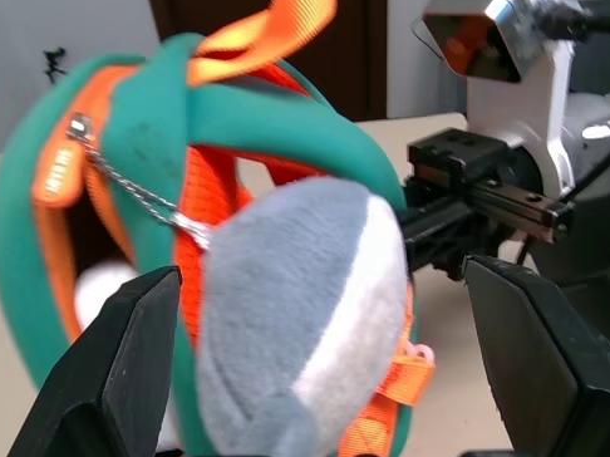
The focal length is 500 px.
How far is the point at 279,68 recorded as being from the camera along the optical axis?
0.206 m

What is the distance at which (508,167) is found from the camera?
0.236m

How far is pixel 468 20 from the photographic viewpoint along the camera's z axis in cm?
21.6

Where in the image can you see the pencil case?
[101,293]

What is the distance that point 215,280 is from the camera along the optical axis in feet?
0.458

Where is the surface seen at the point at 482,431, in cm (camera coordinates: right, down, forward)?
(11.6, 13.2, 32.1)

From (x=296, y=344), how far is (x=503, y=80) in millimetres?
171

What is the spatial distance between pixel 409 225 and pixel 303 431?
120 mm

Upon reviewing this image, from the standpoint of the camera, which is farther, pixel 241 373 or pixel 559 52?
pixel 559 52

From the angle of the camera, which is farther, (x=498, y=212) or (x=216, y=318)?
(x=498, y=212)

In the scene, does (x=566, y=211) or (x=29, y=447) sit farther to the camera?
(x=566, y=211)

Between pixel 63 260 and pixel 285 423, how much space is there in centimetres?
11.0

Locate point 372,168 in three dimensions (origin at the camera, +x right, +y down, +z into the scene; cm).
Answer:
(2.6, -2.3, 19.8)

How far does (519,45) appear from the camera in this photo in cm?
21.3

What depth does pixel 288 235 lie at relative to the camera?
13.1 cm

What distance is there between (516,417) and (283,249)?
6.5 centimetres

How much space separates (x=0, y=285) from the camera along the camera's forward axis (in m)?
0.175

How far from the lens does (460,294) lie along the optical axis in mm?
429

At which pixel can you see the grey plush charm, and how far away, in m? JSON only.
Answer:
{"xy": [306, 313], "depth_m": 0.121}
